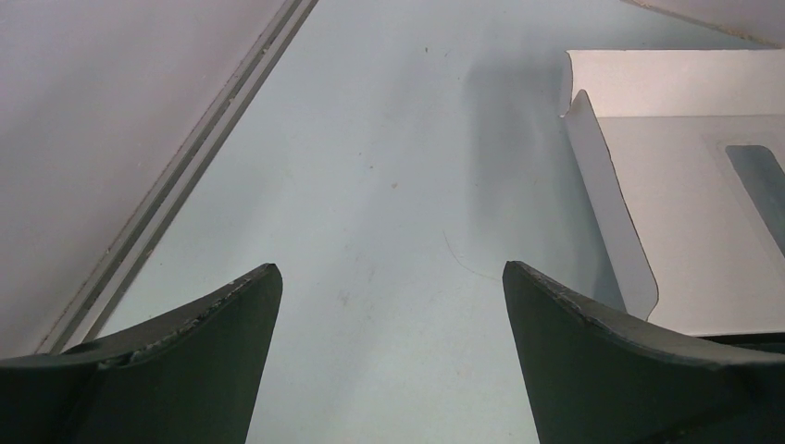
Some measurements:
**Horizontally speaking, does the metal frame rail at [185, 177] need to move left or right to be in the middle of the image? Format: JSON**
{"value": "right"}

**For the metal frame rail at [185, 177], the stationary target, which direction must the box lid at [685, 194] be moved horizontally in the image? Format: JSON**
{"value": "left"}

